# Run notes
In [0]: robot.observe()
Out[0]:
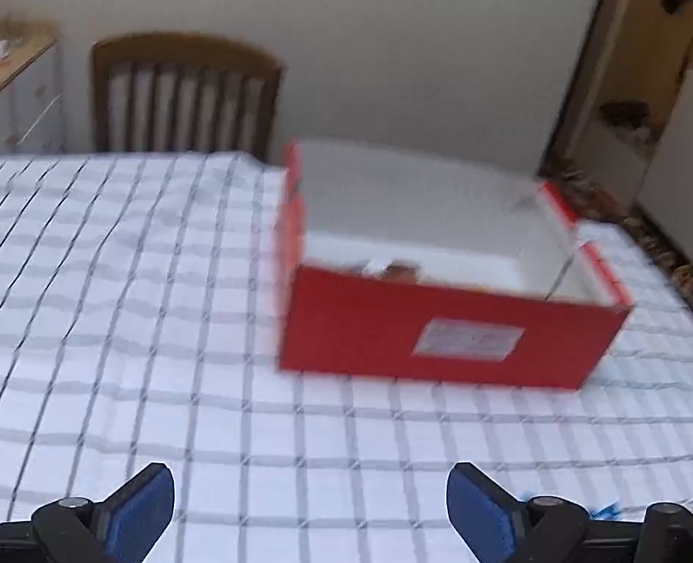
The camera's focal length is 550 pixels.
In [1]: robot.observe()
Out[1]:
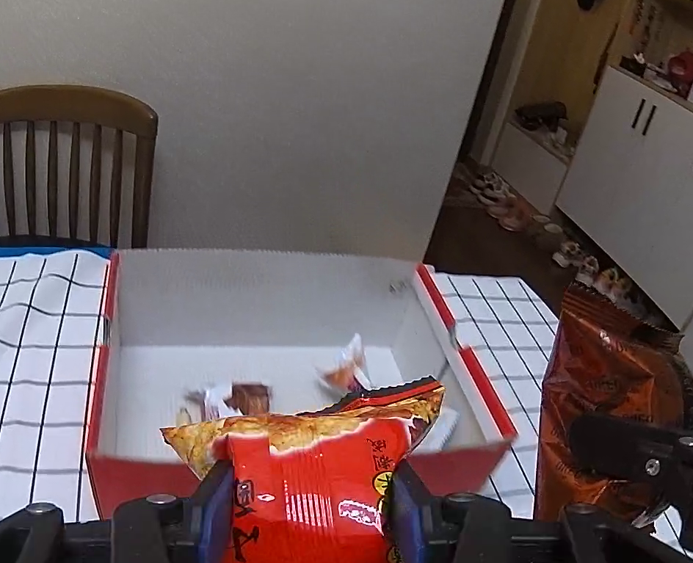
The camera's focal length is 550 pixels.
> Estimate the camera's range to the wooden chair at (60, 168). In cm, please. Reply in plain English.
In camera coordinates, the wooden chair at (60, 168) has a depth of 105.7 centimeters.
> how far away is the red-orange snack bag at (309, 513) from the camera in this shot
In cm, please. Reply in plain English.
The red-orange snack bag at (309, 513) lies at roughly 12.7 centimeters from the camera.
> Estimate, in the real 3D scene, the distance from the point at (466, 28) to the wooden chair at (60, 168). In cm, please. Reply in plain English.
Measured point to point, the point at (466, 28) and the wooden chair at (60, 168) are 96.4 centimeters apart.
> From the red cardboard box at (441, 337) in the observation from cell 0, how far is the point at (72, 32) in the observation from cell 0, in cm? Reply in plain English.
The segment joining the red cardboard box at (441, 337) in the observation from cell 0 and the point at (72, 32) in the observation from cell 0 has a length of 110.4 centimeters.
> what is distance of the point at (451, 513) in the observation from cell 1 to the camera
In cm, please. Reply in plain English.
The estimated depth of the point at (451, 513) in the observation from cell 1 from the camera is 9.9 centimeters.
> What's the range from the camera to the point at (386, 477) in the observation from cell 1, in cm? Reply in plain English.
Seen from the camera, the point at (386, 477) in the observation from cell 1 lies at a depth of 13.7 centimeters.
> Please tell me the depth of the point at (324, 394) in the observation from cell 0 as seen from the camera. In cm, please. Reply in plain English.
The estimated depth of the point at (324, 394) in the observation from cell 0 from the camera is 40.3 centimeters.
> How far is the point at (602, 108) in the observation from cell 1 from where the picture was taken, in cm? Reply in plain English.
The point at (602, 108) in the observation from cell 1 sits 225.6 centimeters from the camera.
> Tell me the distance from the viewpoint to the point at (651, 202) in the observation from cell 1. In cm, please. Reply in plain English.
The distance between the lens and the point at (651, 202) in the observation from cell 1 is 203.4 centimeters.
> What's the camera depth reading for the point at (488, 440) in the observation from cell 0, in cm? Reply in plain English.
The camera sees the point at (488, 440) in the observation from cell 0 at a depth of 39.9 centimeters.
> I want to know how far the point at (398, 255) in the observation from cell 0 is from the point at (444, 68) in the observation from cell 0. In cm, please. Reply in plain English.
Between the point at (398, 255) in the observation from cell 0 and the point at (444, 68) in the observation from cell 0, the distance is 86.2 centimeters.
